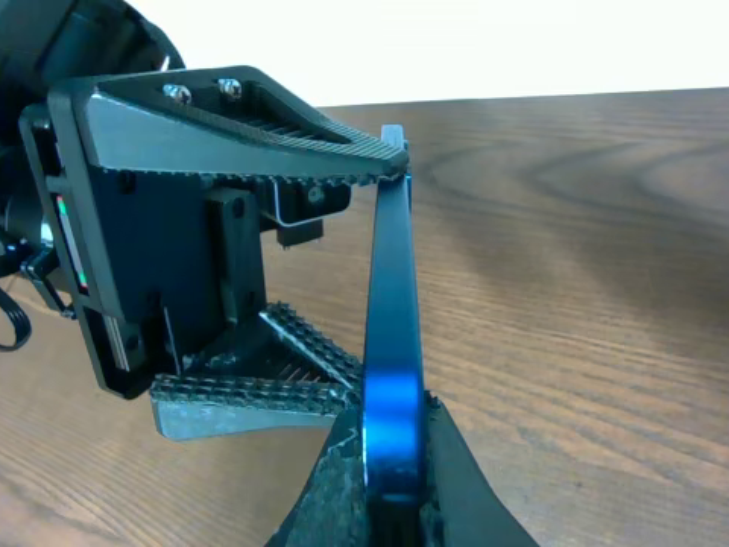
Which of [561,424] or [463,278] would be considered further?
[463,278]

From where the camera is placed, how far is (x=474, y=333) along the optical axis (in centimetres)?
42.4

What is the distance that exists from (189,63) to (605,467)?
0.658 m

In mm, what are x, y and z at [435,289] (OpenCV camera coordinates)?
(66, 15, 459)

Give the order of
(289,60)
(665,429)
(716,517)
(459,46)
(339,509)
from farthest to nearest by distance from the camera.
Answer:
1. (289,60)
2. (459,46)
3. (665,429)
4. (716,517)
5. (339,509)

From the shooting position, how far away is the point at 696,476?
0.317 m

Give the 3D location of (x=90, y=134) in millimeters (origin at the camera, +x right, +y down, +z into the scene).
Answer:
(-69, -35, 124)

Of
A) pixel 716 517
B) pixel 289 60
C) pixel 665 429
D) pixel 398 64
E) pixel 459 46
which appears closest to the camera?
pixel 716 517

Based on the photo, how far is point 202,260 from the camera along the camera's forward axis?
0.180 m

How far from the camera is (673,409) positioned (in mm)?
339

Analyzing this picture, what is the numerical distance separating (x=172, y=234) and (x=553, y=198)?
1.250 feet

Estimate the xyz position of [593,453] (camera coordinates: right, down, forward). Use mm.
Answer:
(164, 129, 347)

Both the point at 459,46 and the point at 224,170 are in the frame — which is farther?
the point at 459,46

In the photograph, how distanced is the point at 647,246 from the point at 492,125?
20.7 centimetres

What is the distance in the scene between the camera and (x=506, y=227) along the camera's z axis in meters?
0.460

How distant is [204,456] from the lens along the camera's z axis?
1.564ft

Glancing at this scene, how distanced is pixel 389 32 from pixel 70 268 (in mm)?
445

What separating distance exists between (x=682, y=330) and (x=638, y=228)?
9.4 cm

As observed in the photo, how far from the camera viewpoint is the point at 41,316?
0.683 meters

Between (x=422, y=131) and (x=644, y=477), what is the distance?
39.8 centimetres

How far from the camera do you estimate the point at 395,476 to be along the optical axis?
0.070m

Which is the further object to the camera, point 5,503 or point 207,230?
point 5,503

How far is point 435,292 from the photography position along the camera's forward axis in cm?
45.8
